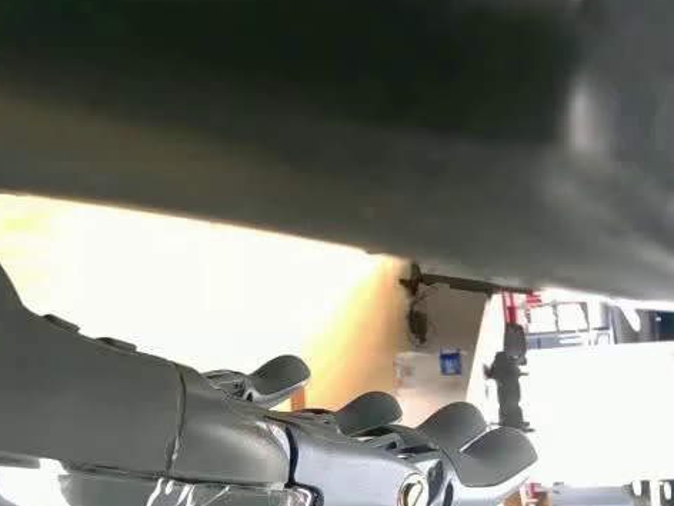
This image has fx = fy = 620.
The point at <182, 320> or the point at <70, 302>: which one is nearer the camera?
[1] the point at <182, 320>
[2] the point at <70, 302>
[2]
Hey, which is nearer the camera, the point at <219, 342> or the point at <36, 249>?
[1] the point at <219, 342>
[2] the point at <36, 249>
[2]
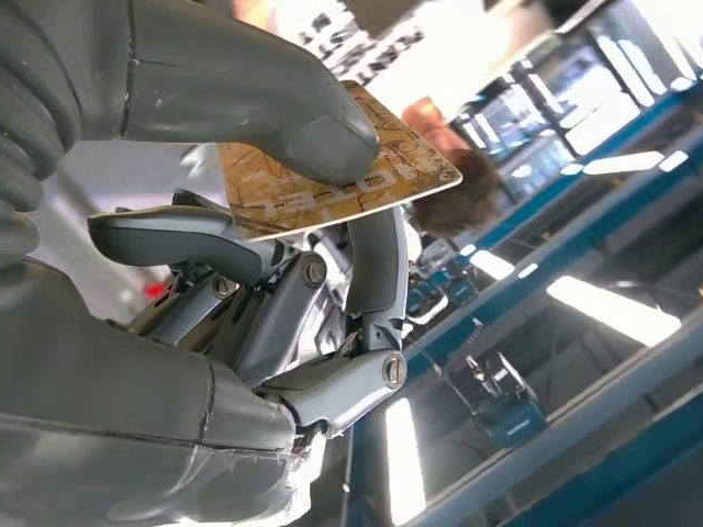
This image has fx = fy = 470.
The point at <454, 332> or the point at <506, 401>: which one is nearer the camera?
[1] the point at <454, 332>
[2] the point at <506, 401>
[2]
